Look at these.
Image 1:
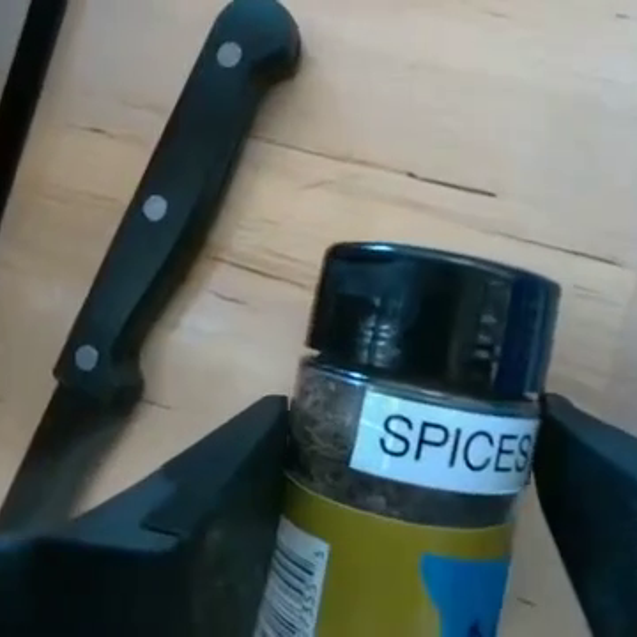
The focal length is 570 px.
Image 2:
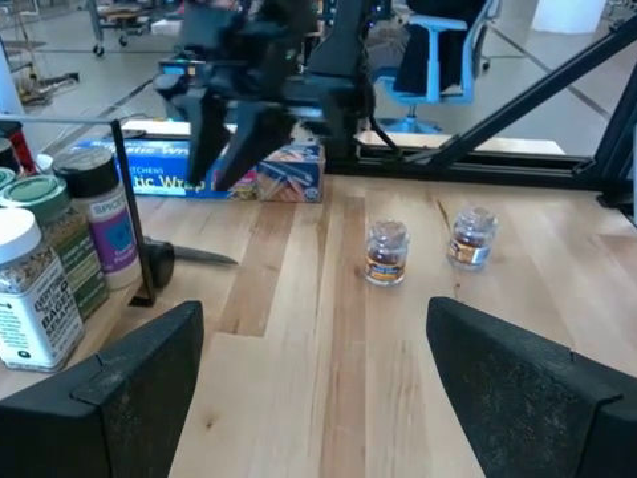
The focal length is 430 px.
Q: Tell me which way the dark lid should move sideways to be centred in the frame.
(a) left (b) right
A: b
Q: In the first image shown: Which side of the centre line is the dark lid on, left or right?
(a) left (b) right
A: b
